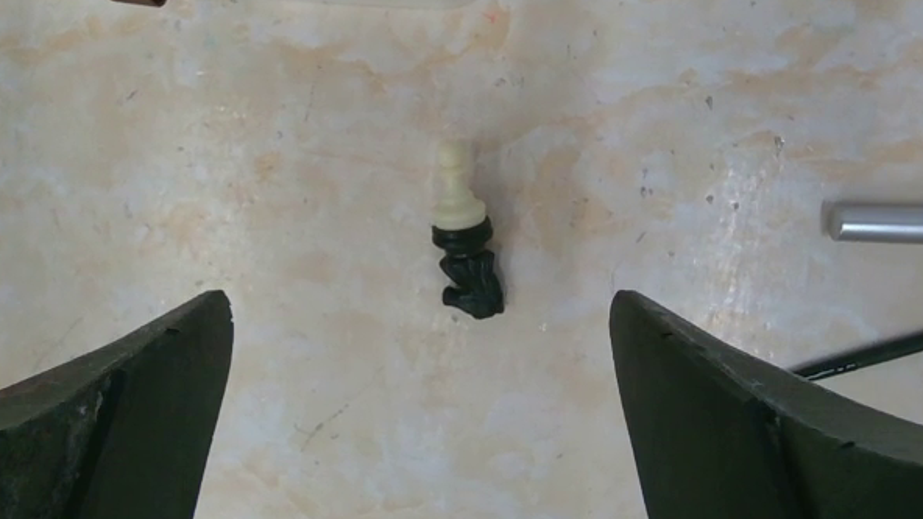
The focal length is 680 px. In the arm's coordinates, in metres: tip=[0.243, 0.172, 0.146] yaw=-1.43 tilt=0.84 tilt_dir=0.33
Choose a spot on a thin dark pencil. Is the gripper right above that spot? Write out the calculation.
Thin dark pencil: pixel (858, 359)
Spot straight below the gripper: (488, 248)
Error right in the image ≈ 0.140 m
Error up in the image ≈ -0.040 m
Image right, in the arm's axes = (cos(yaw), sin(yaw)) = (cos(-1.43), sin(-1.43)) = (0.140, -0.990)
Image up, in the arm's axes = (-sin(yaw), cos(yaw)) = (0.990, 0.140)
Move = error right × image right + error up × image up = 0.140 × (0.140, -0.990) + (-0.040) × (0.990, 0.140) = (-0.020, -0.144) m
Goal = tip + move = (0.243, 0.172) + (-0.020, -0.144) = (0.223, 0.028) m
Distance to move = √((-0.020)² + (-0.144)²) = 0.145 m
Lined up (within 0.02 m)? 0.145 ≥ 0.02, so no
